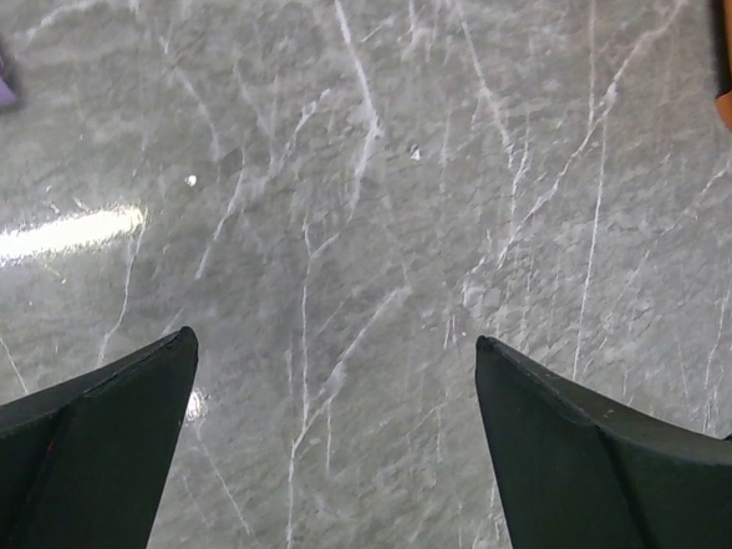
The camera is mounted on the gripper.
Point (331, 369) appears at a camera distance of 38.1 cm.
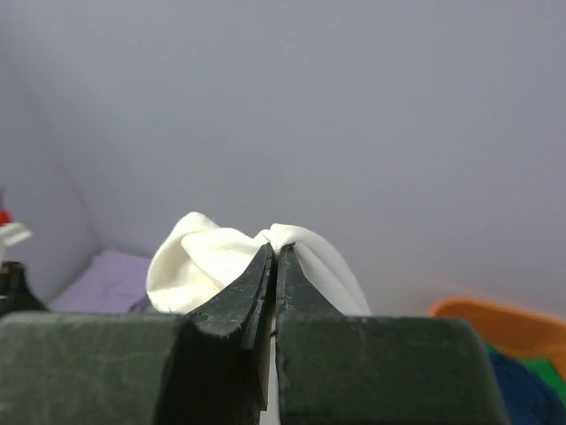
Point (523, 65) appears at a camera distance of 42.0 cm.
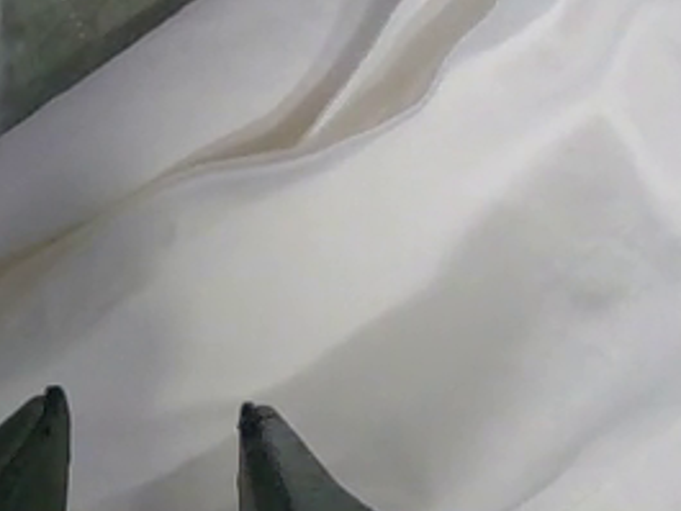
Point (340, 309) appears at a camera distance of 21.0 cm.
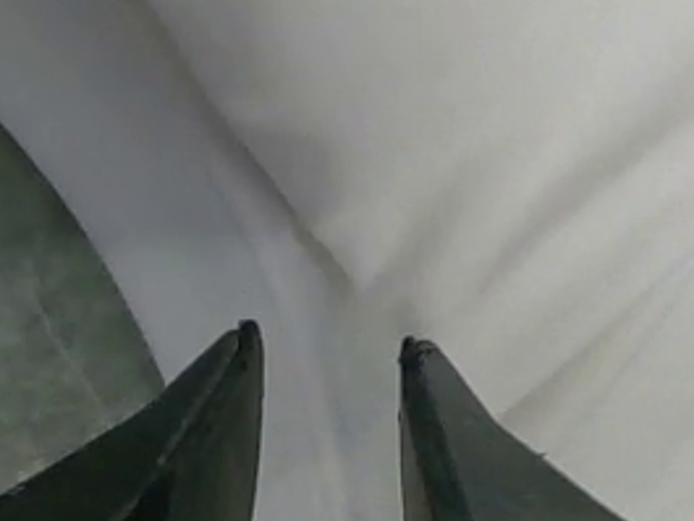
Point (3, 82) appears at a camera distance of 16.2 cm.
